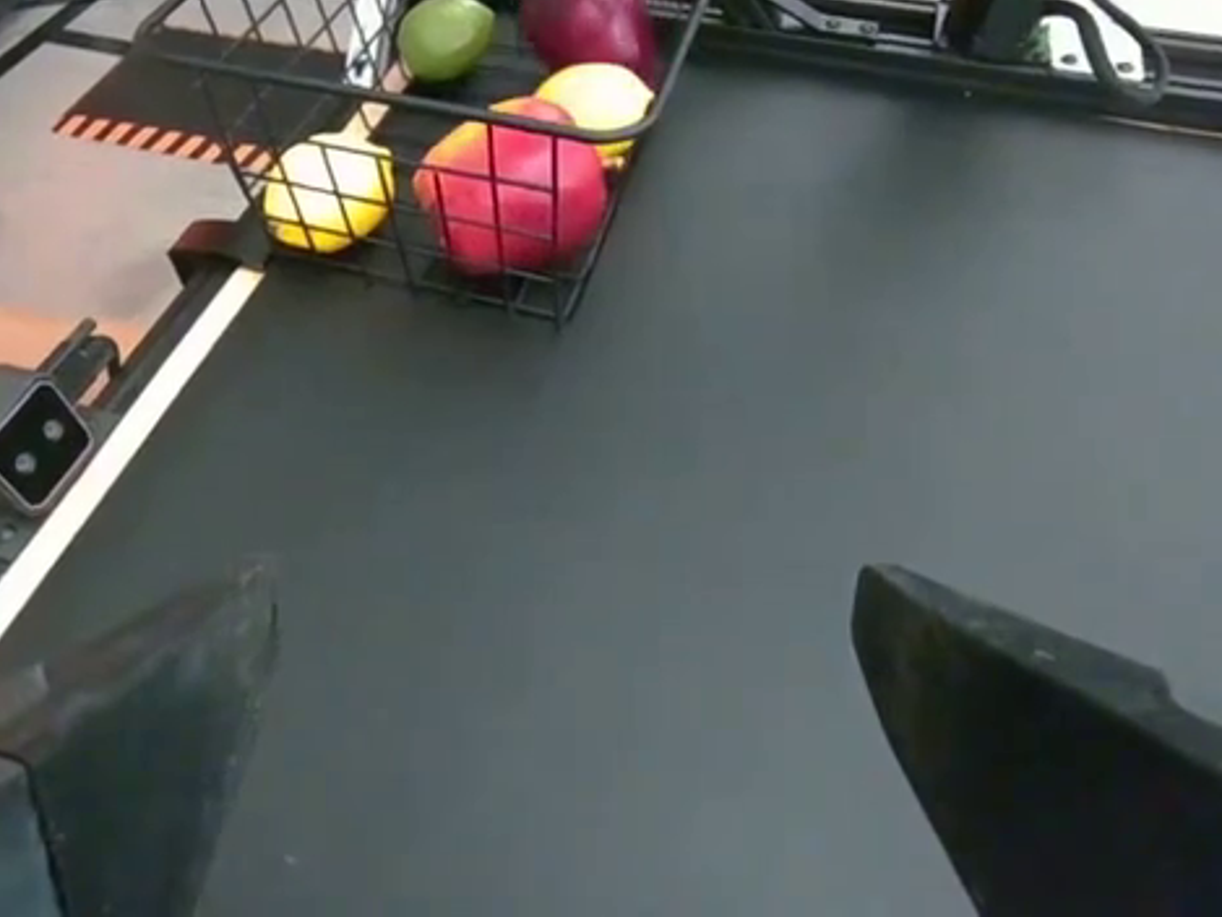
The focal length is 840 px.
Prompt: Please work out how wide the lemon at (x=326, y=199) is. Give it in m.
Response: Roughly 0.064 meters

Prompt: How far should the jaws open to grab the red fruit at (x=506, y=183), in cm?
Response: Roughly 8.7 centimeters

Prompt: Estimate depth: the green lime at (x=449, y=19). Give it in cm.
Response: Roughly 50.1 centimeters

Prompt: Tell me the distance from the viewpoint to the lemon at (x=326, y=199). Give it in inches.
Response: Roughly 16.4 inches

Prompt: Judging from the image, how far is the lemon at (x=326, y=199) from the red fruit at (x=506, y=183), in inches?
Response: Roughly 4.3 inches

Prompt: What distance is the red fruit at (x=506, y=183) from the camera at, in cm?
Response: Roughly 35.6 centimeters

